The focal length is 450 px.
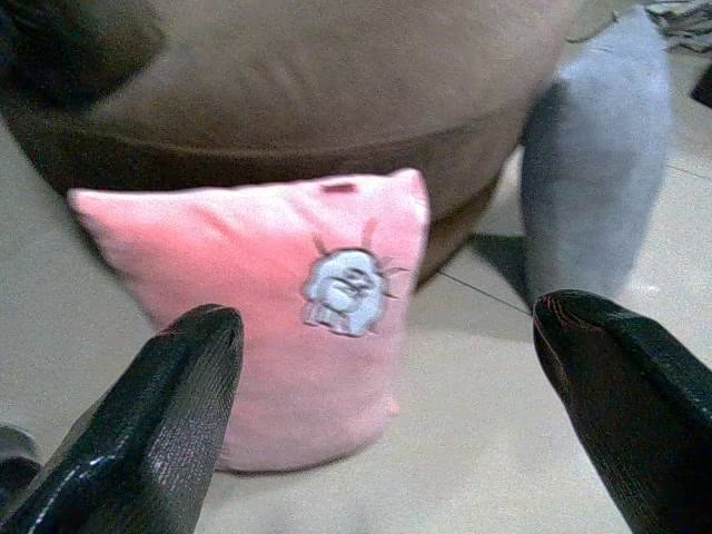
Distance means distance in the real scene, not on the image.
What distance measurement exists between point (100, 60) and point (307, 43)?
7.14 inches

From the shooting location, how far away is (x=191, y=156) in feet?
1.323

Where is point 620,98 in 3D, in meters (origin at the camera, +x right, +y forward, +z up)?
(0.289, 0.485, 0.174)

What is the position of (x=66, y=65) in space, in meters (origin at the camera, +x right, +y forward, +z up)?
(-0.245, 0.390, 0.167)

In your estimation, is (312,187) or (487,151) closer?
(312,187)

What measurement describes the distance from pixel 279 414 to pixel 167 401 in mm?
391

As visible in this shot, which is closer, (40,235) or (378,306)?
(378,306)

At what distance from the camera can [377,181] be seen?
14.78 inches

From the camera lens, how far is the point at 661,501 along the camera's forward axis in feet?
0.220

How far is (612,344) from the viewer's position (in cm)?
7.5

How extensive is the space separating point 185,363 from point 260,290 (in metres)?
0.279

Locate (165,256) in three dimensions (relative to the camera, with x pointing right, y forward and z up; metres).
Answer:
(-0.138, 0.335, 0.003)

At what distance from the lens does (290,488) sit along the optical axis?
21.08 inches

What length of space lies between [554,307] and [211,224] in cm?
28.4

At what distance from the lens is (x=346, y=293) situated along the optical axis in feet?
1.199

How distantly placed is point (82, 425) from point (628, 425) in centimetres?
8.2

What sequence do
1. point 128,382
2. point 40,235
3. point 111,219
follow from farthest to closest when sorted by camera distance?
point 40,235
point 111,219
point 128,382

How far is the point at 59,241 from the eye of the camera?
81.4cm

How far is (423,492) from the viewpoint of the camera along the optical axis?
53.7 cm

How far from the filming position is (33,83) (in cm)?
43.8

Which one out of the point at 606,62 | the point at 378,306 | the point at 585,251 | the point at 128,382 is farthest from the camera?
the point at 585,251

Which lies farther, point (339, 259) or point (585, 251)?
point (585, 251)

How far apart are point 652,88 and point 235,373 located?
58.8 centimetres
